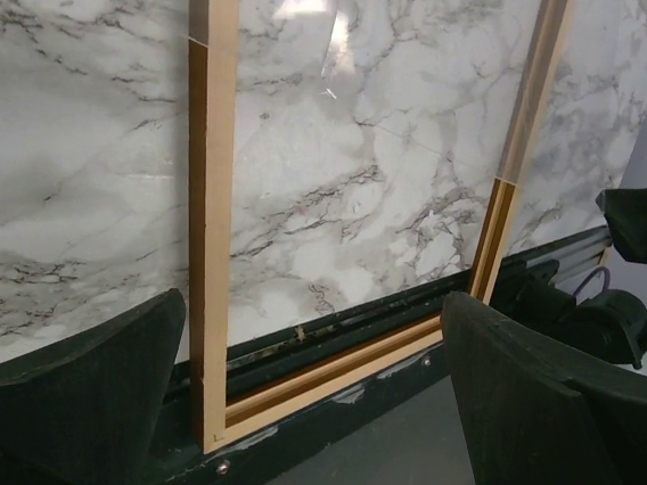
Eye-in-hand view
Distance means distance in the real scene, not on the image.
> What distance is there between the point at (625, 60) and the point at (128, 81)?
The distance from the point at (625, 60) to the point at (128, 81) is 592 millimeters.
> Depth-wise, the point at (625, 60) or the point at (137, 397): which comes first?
For the point at (625, 60) versus the point at (137, 397), closer to the camera is the point at (137, 397).
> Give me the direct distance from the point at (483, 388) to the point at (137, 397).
The distance separating the point at (483, 388) and the point at (137, 397) is roughly 87 millimeters.
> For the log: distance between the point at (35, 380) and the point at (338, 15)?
The Euclidean distance from the point at (35, 380) to the point at (338, 15) measures 245 millimeters.
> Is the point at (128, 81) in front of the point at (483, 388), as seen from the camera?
No
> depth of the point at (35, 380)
The depth of the point at (35, 380) is 77 millimeters.
